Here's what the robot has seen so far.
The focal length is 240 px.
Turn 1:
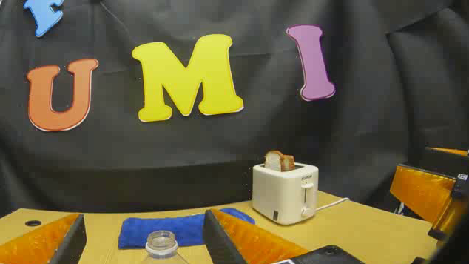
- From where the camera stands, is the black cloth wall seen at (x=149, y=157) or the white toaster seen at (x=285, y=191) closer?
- the white toaster
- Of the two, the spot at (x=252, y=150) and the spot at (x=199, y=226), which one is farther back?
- the spot at (x=252, y=150)
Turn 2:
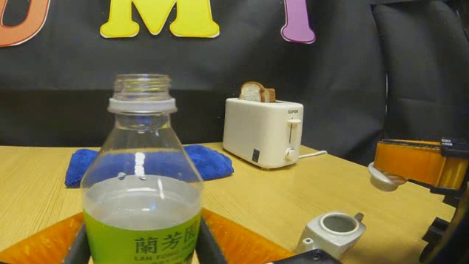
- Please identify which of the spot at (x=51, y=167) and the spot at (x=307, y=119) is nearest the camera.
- the spot at (x=51, y=167)
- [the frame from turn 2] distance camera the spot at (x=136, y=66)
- 21.8 inches
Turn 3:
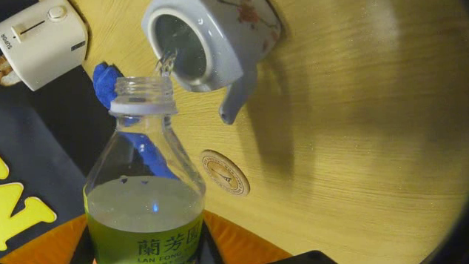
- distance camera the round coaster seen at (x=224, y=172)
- 13.0 inches
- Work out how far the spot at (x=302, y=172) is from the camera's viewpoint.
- 8.8 inches
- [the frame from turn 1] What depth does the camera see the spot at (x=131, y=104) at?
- 27.0 inches
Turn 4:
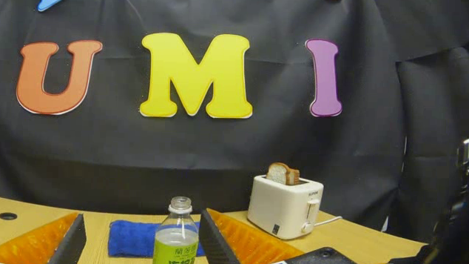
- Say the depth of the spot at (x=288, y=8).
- 30.5 inches
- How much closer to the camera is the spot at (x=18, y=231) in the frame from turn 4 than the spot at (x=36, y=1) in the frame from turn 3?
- 2.4 inches
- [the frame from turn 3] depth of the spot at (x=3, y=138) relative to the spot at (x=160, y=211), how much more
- 10.7 inches
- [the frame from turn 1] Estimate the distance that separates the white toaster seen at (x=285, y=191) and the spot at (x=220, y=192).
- 10.4 inches
